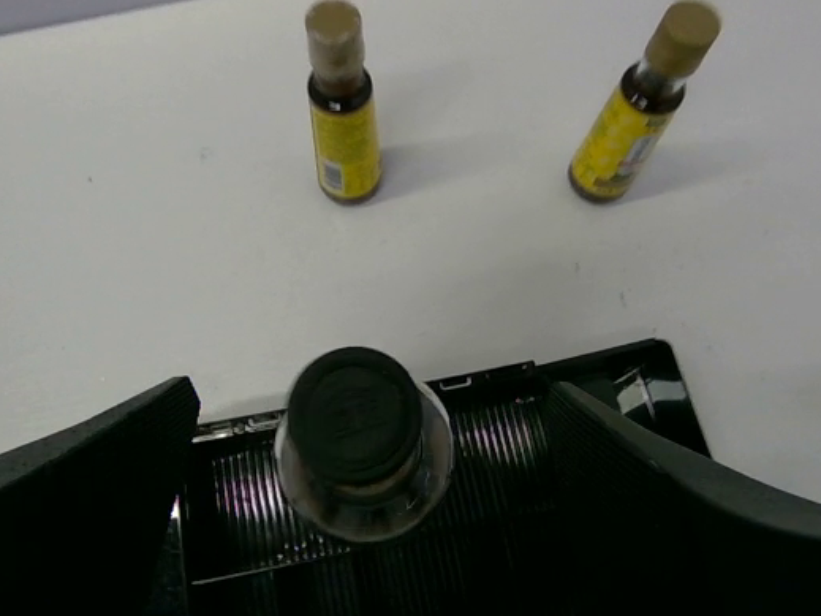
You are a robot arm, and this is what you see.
For the fingers to line up with the ridged black tray at x=461, y=605, the hand should shift 0.04 metres right.
